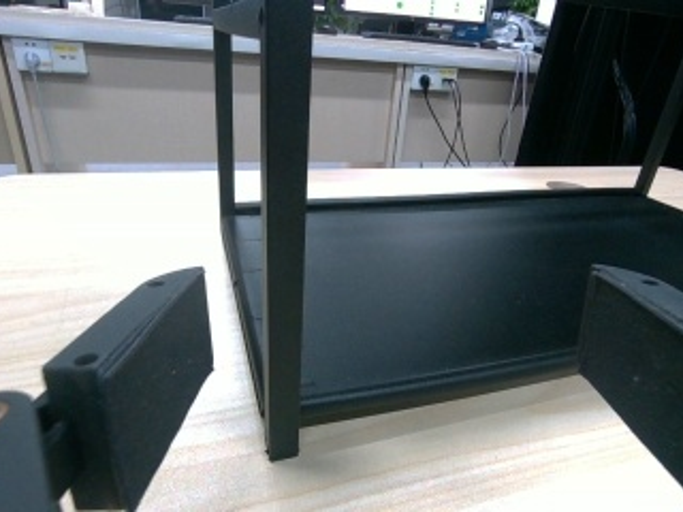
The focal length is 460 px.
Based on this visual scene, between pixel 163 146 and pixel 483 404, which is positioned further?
pixel 163 146

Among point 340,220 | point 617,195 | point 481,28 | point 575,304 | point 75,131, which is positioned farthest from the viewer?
point 481,28

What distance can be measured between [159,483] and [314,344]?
2.70 inches

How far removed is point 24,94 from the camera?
3.890 ft

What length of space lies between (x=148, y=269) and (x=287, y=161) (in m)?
0.18

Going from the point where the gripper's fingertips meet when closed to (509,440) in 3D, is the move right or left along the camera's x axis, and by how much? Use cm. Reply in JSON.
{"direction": "right", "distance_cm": 4.4}

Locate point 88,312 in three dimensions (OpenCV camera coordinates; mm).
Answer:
(-115, 26, 214)

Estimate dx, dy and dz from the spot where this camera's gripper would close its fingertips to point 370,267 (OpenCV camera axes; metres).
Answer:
(0.001, -0.002, 0.124)

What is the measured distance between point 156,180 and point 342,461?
318mm

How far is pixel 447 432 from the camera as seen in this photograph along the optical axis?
16.0 cm

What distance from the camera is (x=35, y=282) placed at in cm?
23.4

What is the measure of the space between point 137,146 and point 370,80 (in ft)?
2.33

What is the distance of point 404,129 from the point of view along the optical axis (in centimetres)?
152.1

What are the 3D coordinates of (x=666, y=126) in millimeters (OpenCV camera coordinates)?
(257, -102, 354)

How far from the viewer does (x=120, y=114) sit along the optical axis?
1261 mm

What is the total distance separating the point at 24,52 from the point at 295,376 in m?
1.36

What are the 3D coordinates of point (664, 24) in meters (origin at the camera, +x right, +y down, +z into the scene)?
(0.788, -0.564, 1.093)

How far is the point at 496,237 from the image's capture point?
284 millimetres

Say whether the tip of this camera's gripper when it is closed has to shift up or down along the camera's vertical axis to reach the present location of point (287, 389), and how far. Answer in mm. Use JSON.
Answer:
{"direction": "down", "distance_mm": 30}

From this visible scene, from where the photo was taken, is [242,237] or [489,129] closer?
[242,237]

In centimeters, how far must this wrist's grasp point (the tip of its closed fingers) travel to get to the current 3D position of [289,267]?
2.7

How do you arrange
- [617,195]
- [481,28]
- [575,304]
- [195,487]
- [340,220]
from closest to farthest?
[195,487] < [575,304] < [340,220] < [617,195] < [481,28]

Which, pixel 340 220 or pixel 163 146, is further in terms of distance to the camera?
pixel 163 146

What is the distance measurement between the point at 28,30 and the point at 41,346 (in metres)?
1.25

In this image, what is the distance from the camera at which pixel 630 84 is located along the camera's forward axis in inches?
47.60

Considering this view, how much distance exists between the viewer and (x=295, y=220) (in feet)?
0.36

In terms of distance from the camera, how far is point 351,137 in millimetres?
1501
